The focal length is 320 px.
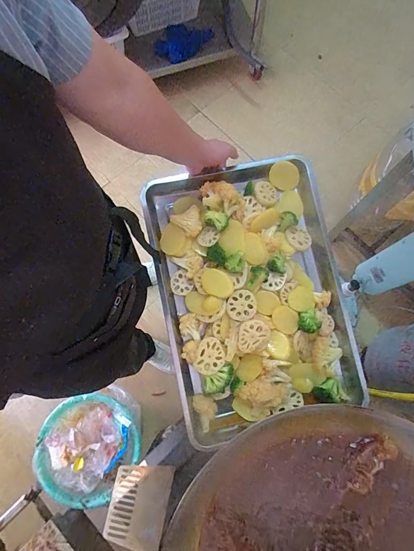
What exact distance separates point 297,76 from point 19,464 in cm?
172.8

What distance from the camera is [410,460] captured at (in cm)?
53.7

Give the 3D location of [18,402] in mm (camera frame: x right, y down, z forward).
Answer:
(-737, 496, 1263)

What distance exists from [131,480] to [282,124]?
1318 mm

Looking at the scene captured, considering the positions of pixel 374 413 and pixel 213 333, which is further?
pixel 213 333

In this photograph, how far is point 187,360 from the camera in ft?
2.236

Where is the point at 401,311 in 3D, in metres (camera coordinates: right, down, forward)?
(0.665, 0.124, 1.109)

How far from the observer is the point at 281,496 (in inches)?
22.82

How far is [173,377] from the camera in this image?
129.4 centimetres

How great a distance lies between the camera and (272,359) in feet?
2.144

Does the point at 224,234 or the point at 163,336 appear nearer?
the point at 224,234

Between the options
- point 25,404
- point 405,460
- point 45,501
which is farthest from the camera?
point 25,404

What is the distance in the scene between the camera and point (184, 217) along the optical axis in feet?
2.274

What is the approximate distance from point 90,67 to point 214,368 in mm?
544

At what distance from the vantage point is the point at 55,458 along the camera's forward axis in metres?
0.958

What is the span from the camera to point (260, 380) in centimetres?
66.5

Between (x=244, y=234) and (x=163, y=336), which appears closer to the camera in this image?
(x=244, y=234)

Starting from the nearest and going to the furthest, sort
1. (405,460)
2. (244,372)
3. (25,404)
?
(405,460), (244,372), (25,404)

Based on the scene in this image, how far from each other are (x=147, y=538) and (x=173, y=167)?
726mm

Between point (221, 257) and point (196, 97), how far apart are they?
3.306ft

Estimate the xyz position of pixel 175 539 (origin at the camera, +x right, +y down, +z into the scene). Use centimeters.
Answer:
(-5.7, 46.9, 57.5)

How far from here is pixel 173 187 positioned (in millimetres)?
705

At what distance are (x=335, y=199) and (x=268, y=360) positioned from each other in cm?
77.4
